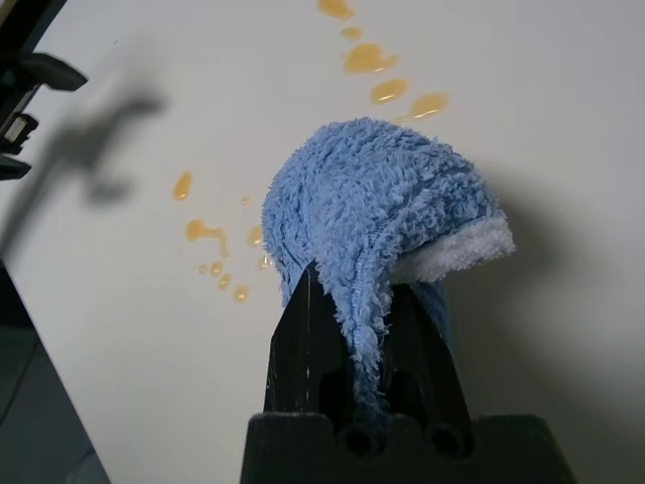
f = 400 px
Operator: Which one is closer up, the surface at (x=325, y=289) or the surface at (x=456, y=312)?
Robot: The surface at (x=325, y=289) is nearer the lens.
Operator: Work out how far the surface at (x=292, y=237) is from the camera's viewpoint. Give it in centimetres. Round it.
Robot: The surface at (x=292, y=237) sits about 12 centimetres away.
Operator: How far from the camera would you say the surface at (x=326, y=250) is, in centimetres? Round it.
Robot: Its depth is about 10 centimetres.
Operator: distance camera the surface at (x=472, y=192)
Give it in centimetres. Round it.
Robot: About 10 centimetres.
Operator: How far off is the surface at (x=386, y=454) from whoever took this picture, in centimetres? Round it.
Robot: About 6 centimetres from the camera.
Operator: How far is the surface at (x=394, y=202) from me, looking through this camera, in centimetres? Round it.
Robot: I'd estimate 9 centimetres.
